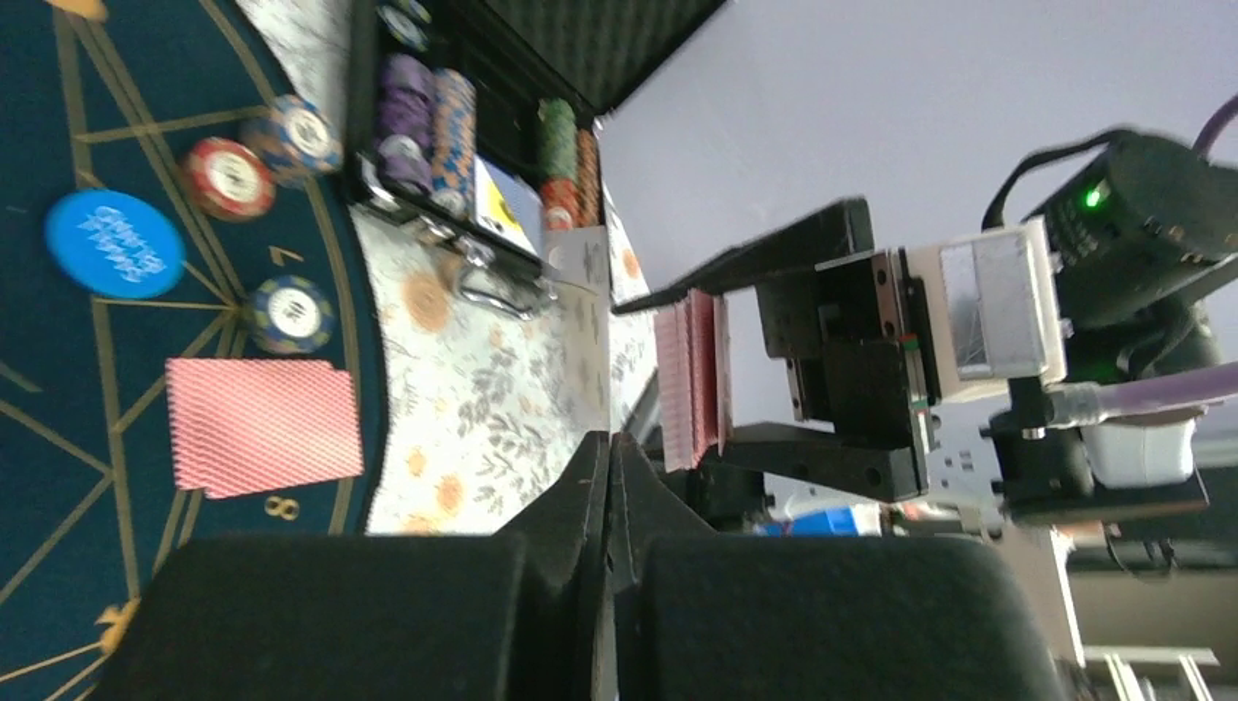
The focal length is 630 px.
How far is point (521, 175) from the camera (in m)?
0.570
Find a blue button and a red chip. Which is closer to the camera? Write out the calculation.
Blue button: at (114, 241), depth: about 28.3 cm
Red chip: at (225, 171), depth: about 32.6 cm
Depths: 28.3 < 32.6
Closer: blue button
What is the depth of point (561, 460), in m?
0.575
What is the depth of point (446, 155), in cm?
45.0
